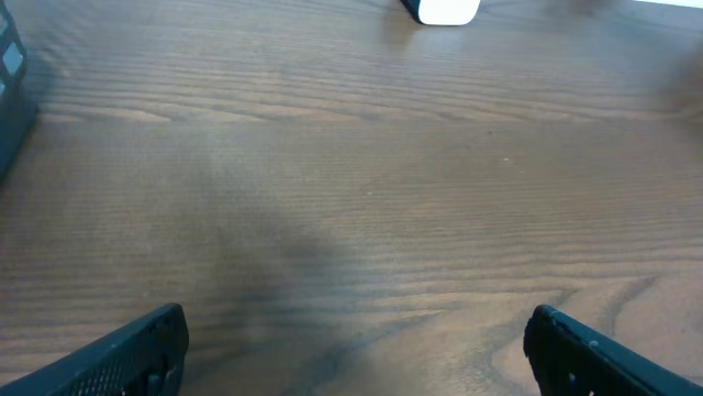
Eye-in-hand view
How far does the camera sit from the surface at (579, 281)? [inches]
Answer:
Depth: 10.2 inches.
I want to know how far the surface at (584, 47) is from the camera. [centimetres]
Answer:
About 50.5 centimetres.
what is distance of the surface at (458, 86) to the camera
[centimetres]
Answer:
About 38.1 centimetres.
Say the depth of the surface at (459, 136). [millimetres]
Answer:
Depth: 331 millimetres.
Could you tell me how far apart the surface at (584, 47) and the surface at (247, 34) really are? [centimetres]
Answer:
Somewhere around 46.4 centimetres.
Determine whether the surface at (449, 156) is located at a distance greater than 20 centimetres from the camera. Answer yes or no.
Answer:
yes
